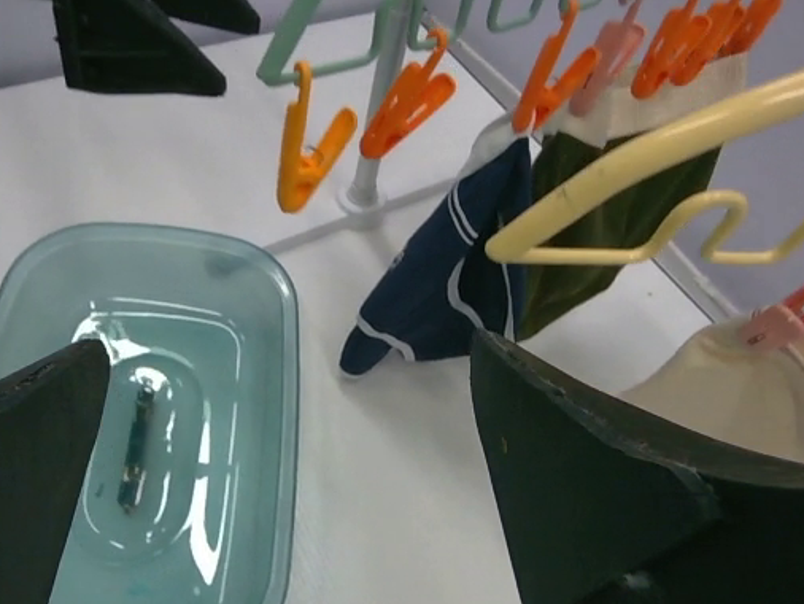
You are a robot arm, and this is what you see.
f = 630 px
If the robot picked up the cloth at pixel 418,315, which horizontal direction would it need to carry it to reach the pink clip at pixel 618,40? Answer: right
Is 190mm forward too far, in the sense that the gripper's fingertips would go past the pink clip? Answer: nope
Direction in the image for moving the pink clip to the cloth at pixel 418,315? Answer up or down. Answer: down
